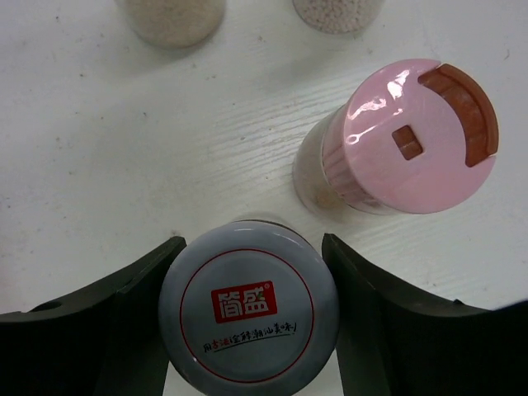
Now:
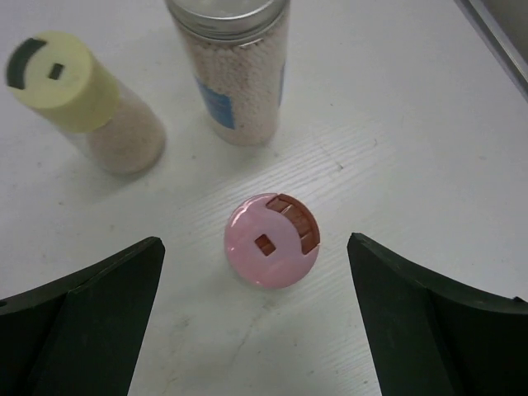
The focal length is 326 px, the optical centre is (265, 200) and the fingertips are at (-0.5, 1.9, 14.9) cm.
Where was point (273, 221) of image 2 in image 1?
[428, 106]
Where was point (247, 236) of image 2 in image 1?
[382, 124]
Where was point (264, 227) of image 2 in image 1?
[411, 114]
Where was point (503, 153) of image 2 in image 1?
out of view
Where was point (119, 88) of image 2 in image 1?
out of view
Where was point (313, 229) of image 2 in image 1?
[488, 130]
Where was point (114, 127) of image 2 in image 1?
out of view
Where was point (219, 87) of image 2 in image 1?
out of view
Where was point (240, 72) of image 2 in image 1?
out of view
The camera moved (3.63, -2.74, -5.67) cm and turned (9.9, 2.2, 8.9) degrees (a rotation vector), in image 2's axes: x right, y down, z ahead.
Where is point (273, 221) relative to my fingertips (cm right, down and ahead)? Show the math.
Same point in image 1: (428, 106)
Lens distortion: small
Without the rotation = (428, 106) rotated by (-9.9, -2.2, -8.9) degrees = (395, 144)
Disparity in x = 395 - 273 = 122 px
Pixels from centre = 395 - 265 = 130 px
Depth = (focal length × move right - pixels from centre × move ahead) / disparity = (326 × 3.63 - 130 × (-5.67)) / 122 = (1183.38 - (-737.1)) / 122 = 1920.48 / 122 = 15.7 cm
Right of the camera = (x - centre x) × depth / focal length = (273 - 265) × 15.7 / 326 = 0.4 cm
Down from the camera = (y - centre y) × depth / focal length = (221 - 200) × 15.7 / 326 = 1.0 cm
From the fingertips = (right, down, depth) - fingertips = (0.4, 1.0, 15.7) - (-0.5, 1.9, 14.9) = (0.9, -0.9, 0.8) cm
Is that point where the fingertips would close? maybe
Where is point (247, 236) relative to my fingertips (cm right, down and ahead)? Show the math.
Same point in image 1: (382, 124)
Lens distortion: small
Without the rotation = (382, 124) rotated by (-9.9, -2.2, -8.9) degrees = (357, 167)
Disparity in x = 357 - 247 = 110 px
Pixels from centre = 357 - 265 = 92 px
Depth = (focal length × move right - pixels from centre × move ahead) / disparity = (326 × 3.63 - 92 × (-5.67)) / 110 = (1183.38 - (-521.64)) / 110 = 1705.02 / 110 = 15.5 cm
Right of the camera = (x - centre x) × depth / focal length = (247 - 265) × 15.5 / 326 = -0.9 cm
Down from the camera = (y - centre y) × depth / focal length = (236 - 200) × 15.5 / 326 = 1.7 cm
From the fingertips = (right, down, depth) - fingertips = (-0.9, 1.7, 15.5) - (-0.5, 1.9, 14.9) = (-0.4, -0.2, 0.6) cm
Is that point where the fingertips would close? maybe
